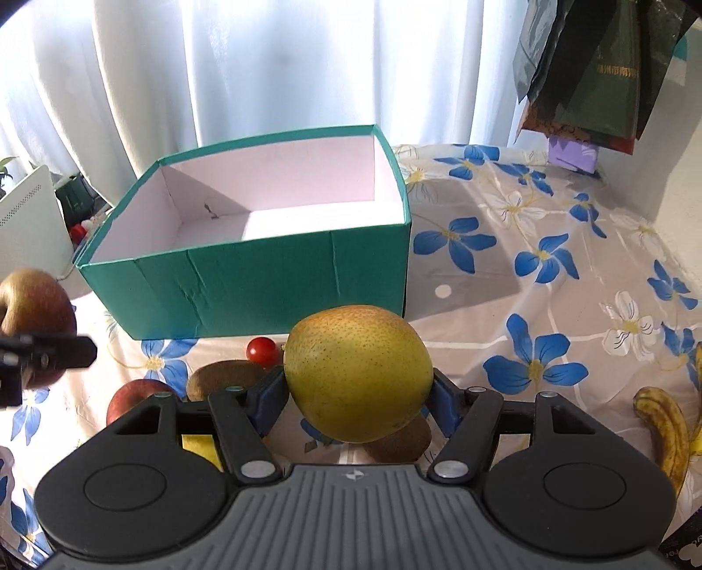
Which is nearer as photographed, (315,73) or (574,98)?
(574,98)

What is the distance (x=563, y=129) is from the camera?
341mm

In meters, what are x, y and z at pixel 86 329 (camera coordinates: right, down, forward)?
(-0.325, 0.042, 0.296)

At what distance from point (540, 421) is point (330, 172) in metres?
0.371

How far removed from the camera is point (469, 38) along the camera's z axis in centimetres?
38.2

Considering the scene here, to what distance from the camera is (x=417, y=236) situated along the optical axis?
1.209ft

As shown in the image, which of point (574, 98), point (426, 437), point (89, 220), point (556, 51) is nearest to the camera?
point (426, 437)

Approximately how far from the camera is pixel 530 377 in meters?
0.243

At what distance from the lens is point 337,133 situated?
344 mm

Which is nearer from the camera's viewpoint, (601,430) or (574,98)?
(601,430)

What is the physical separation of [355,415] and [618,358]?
0.966 feet

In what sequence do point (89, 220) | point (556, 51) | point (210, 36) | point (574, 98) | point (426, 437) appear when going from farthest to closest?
point (89, 220)
point (210, 36)
point (574, 98)
point (556, 51)
point (426, 437)

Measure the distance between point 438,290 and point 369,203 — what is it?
0.545ft

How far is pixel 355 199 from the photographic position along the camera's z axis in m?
0.414

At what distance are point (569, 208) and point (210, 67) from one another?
58.3 cm

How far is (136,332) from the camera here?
276 millimetres

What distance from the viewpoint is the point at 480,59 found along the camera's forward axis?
1.360ft

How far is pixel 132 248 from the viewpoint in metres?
0.298

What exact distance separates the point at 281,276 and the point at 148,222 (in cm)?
23.2

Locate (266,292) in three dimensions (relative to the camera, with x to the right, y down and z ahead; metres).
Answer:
(-0.067, -0.002, 0.242)

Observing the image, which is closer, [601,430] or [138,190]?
[601,430]

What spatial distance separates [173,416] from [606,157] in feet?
2.384

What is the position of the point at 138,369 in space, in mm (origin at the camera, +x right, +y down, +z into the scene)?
(-211, 73, 264)
